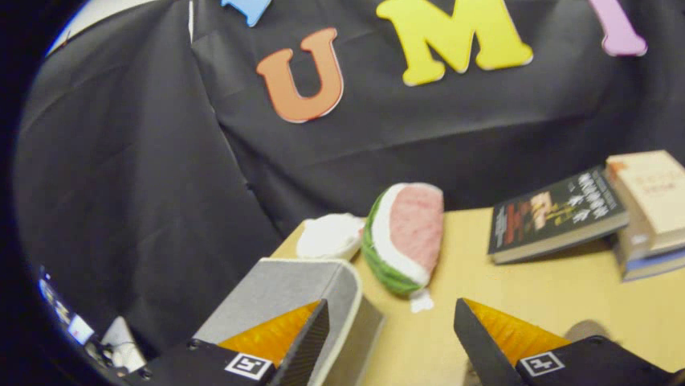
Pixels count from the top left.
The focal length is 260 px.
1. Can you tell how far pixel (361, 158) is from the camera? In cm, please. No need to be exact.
79 centimetres.
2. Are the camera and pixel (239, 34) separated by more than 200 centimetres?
No.
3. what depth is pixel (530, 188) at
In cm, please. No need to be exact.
58 centimetres.
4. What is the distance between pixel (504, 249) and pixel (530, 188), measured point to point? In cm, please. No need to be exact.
34 centimetres.
